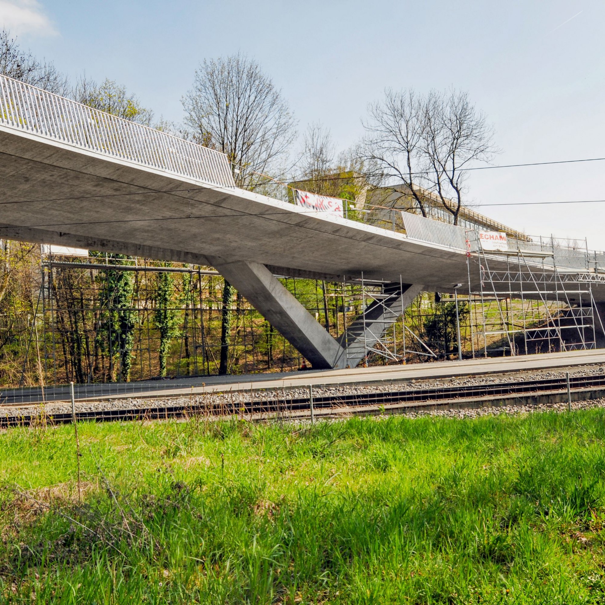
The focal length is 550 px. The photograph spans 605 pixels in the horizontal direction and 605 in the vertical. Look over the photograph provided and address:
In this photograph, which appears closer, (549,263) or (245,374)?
(245,374)

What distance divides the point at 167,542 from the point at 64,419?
863cm

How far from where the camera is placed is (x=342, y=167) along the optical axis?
37344 millimetres

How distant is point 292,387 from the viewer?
14508 mm

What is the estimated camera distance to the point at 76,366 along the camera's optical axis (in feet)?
93.9

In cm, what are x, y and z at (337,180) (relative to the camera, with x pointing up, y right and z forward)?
(807, 233, 3622)

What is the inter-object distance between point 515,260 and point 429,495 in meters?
26.6

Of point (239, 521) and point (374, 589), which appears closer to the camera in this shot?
point (374, 589)

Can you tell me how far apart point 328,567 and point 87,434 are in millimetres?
6420

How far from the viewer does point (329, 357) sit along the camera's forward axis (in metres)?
25.2

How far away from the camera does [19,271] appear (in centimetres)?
2558

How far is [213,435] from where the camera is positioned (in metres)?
7.75

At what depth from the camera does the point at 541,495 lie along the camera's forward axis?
4.53 meters

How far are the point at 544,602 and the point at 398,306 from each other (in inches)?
1045

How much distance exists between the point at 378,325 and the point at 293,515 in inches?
943

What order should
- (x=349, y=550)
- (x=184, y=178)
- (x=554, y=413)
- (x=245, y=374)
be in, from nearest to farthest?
(x=349, y=550)
(x=554, y=413)
(x=184, y=178)
(x=245, y=374)

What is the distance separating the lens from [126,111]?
28.2 m

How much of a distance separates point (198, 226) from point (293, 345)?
9.38 meters

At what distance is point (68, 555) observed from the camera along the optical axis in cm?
365

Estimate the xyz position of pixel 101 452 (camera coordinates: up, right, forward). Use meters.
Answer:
(-1.95, -2.59, 7.07)

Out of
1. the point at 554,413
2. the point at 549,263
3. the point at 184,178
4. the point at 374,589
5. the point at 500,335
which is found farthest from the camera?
the point at 500,335

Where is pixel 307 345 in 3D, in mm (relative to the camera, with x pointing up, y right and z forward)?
(-1954, 238, 24609)

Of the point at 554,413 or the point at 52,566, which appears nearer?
the point at 52,566
